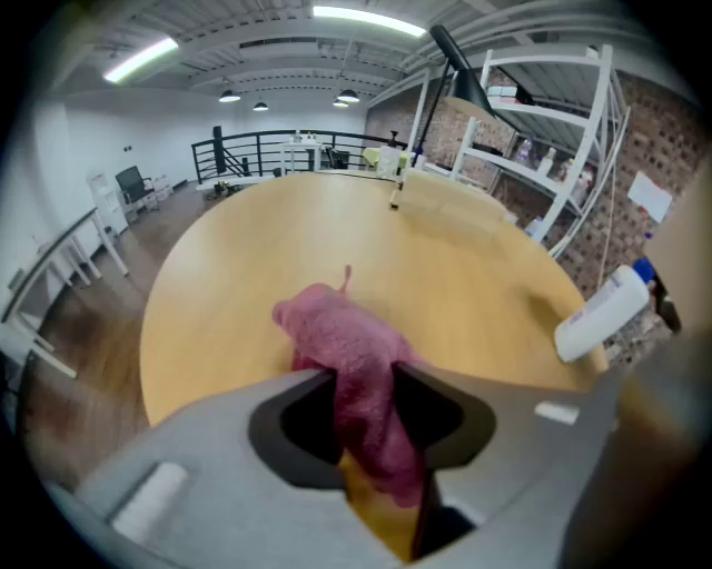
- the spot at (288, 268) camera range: 171 mm
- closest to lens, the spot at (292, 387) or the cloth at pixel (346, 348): The spot at (292, 387)
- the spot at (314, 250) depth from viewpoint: 200 mm
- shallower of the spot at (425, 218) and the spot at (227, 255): The spot at (227, 255)
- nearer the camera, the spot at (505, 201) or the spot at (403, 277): The spot at (403, 277)
